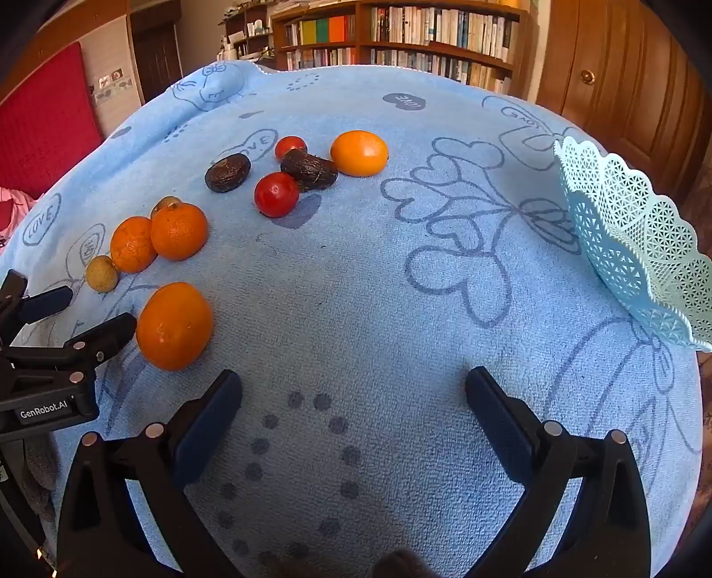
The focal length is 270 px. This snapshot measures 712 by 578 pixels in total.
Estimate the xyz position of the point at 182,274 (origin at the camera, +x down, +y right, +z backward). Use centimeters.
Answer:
(-1.1, -10.2, -14.0)

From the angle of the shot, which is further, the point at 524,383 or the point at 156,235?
the point at 156,235

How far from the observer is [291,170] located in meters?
0.162

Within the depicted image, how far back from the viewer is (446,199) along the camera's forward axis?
0.575 ft

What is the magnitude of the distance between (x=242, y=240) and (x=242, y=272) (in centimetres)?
2.6

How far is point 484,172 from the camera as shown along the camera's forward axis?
0.647ft

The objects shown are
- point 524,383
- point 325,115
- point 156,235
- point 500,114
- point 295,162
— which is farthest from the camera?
point 500,114

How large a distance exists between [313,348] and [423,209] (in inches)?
4.46

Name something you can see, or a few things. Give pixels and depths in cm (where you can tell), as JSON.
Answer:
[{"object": "pale blue lattice basket", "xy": [636, 248]}, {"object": "smooth orange", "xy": [174, 327], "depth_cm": 9.3}]

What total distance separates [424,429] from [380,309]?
0.190ft

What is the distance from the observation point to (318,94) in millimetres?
331

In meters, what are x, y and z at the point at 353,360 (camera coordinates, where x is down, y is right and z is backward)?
(0.029, 0.000, -0.113)

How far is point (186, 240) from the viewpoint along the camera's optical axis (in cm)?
13.7

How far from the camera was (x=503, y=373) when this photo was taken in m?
0.106

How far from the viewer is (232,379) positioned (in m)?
0.095

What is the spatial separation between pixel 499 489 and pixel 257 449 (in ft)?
0.318

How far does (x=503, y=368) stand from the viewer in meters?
0.107
